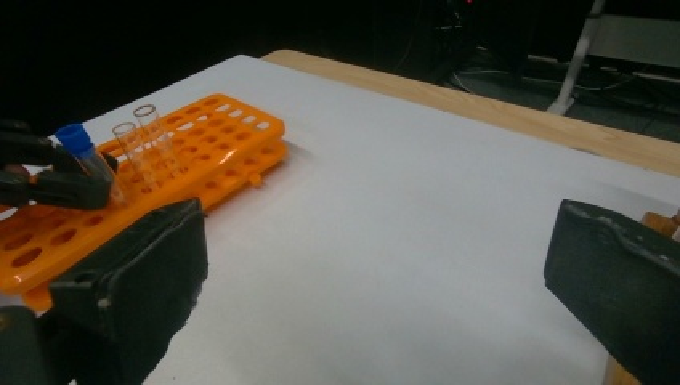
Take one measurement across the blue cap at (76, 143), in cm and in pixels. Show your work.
Real size ≈ 2.1 cm
Opposite edges: (65, 125), (83, 153)
Size in the image = √((83 - 65)² + (153 - 125)²) = 33 px
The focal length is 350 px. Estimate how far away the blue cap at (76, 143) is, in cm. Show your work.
Distance from the camera = focal length × real size / size in the image = 350 × 2.1 / 33 = 22.3 cm
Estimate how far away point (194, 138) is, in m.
0.33
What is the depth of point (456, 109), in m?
0.46
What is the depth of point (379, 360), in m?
0.21
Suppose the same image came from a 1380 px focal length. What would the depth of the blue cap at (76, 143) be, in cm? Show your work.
Distance from the camera = focal length × real size / size in the image = 1380 × 2.1 / 33 = 87.8 cm
